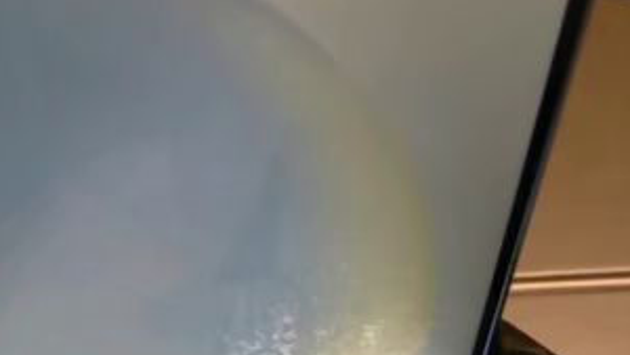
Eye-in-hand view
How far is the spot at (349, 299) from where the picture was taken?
I'd say 8.3 centimeters.

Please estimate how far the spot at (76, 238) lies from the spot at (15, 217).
It comes to 0.7 centimeters.

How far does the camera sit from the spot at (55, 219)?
The camera is 7.2 centimeters from the spot at (55, 219).

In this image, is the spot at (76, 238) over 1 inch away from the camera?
Yes.

